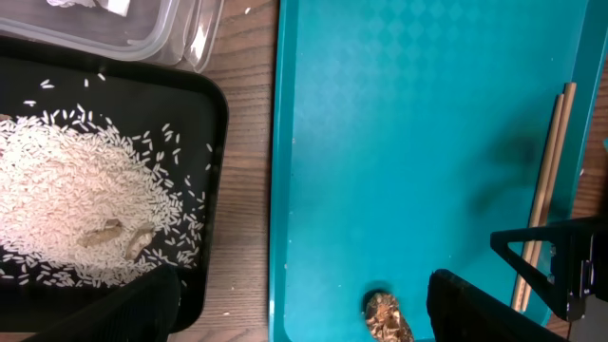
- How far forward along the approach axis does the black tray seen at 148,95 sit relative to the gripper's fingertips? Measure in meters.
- 0.157 m
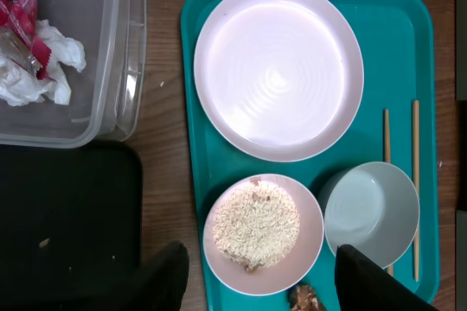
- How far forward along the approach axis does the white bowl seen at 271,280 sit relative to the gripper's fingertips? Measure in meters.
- 0.133 m
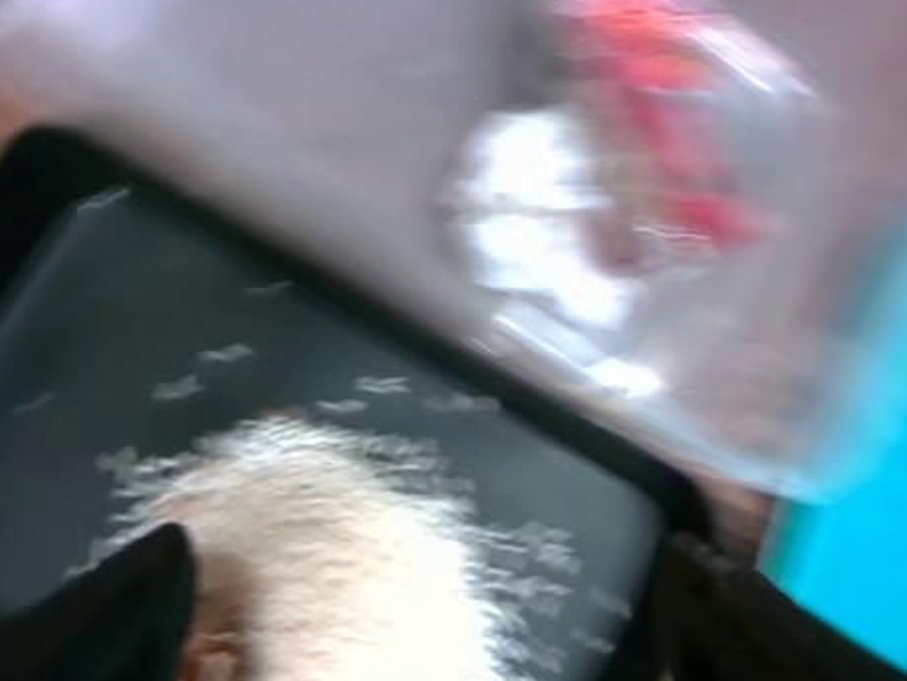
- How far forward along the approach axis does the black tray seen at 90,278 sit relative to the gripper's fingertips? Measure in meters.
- 0.145 m
